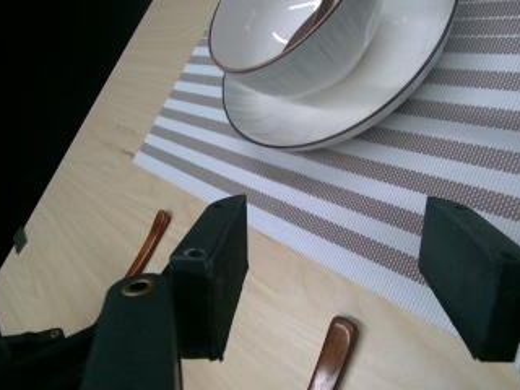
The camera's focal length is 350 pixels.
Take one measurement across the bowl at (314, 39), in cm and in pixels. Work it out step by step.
Actual size ~ 10.0 cm
Edge pixels: (210, 48), (364, 48)
Size in pixels = 364 - 210 = 154 px
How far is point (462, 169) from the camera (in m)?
0.187
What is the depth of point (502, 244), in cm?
7.3
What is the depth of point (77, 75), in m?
0.537
